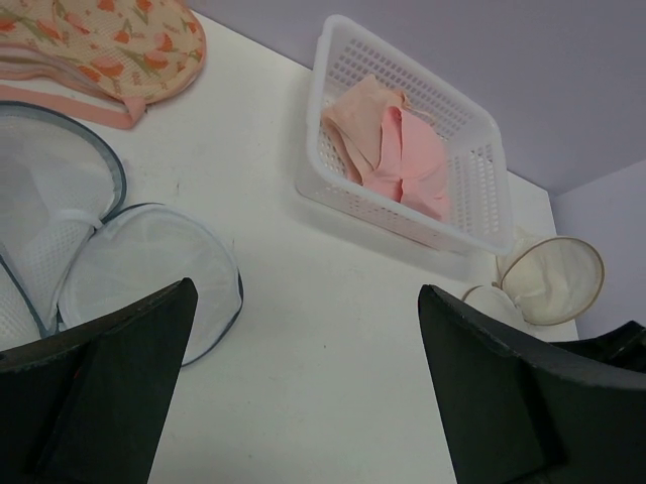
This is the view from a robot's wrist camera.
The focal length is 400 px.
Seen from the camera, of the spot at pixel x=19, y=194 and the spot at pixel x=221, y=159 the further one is the spot at pixel x=221, y=159.
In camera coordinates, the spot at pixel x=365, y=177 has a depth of 21.3 inches.
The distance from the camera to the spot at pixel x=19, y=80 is 15.0 inches.
